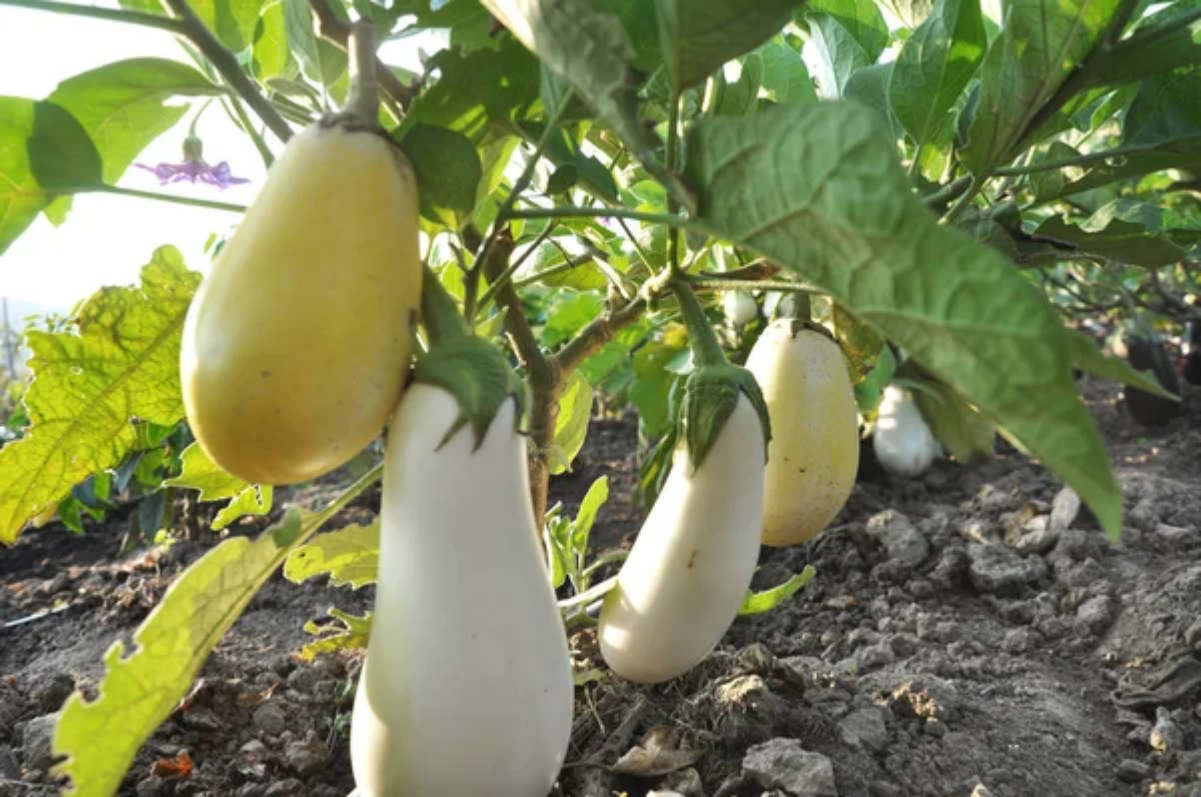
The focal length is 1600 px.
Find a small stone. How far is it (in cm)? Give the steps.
Location: (999, 569)
Edge pixels: (967, 559), (1037, 577)
Span in the image = sqrt((1037 - 967)**2 + (577 - 559)**2) = 72 px
True span ~ 4.5 cm
Depth = focal length * true span / span in the image = 1600 * 4.5 / 72 = 100.0 cm
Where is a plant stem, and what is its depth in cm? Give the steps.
Location: (533, 369)
Edge pixels: (501, 233), (541, 529)
Span in the image = sqrt((541 - 501)**2 + (529 - 233)**2) = 299 px
True span ~ 12.0 cm
Depth = focal length * true span / span in the image = 1600 * 12.0 / 299 = 64.2 cm
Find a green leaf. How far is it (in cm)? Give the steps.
Location: (899, 271)
Edge pixels: (715, 119), (1119, 495)
Span in the image = sqrt((1119 - 715)**2 + (495 - 119)**2) = 552 px
True span ~ 15.2 cm
Depth = focal length * true span / span in the image = 1600 * 15.2 / 552 = 44.1 cm
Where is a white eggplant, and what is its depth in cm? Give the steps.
Location: (459, 619)
Edge pixels: (455, 399), (463, 795)
Span in the image = sqrt((463 - 455)**2 + (795 - 399)**2) = 396 px
True span ~ 12.5 cm
Depth = focal length * true span / span in the image = 1600 * 12.5 / 396 = 50.5 cm
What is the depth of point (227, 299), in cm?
47.9
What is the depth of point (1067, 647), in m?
0.880
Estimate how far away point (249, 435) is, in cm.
48.5
